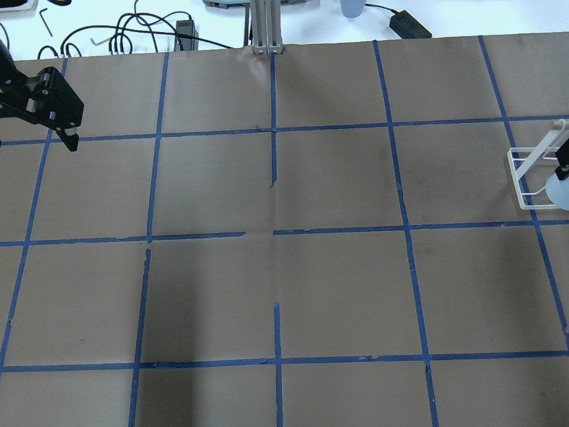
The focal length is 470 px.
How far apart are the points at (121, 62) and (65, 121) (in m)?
0.676
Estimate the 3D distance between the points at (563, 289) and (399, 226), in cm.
29.6
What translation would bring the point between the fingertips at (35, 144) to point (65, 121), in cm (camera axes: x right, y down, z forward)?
5.4, -1.4, -4.6
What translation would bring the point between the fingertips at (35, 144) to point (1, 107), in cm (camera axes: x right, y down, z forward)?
1.1, -1.8, -8.7
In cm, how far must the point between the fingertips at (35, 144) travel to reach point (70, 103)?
10.2
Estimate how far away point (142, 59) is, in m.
1.090
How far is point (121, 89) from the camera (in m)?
1.045
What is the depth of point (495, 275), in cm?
82.8
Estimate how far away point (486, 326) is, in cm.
79.4
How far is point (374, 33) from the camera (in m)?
1.174
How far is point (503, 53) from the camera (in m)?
1.037
